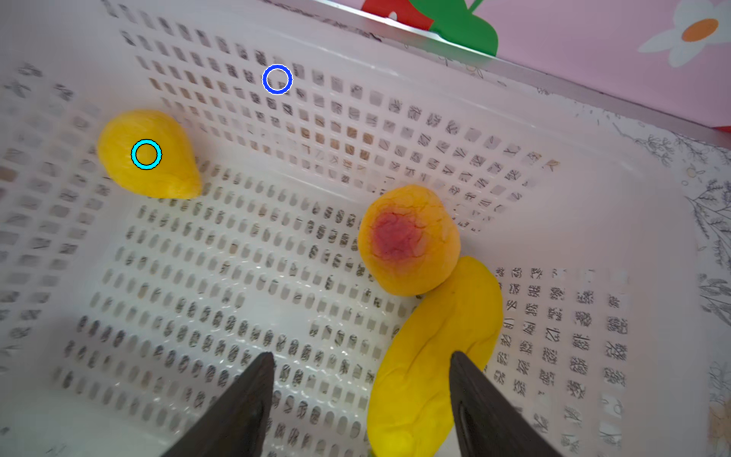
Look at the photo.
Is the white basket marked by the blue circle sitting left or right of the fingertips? left
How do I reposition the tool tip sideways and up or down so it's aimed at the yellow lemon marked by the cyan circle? left by 13.0 cm, up by 5.2 cm
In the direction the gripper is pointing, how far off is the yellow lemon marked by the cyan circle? approximately 9.7 cm
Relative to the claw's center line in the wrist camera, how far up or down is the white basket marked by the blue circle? up by 9.0 cm
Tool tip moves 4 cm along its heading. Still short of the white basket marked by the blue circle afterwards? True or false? true
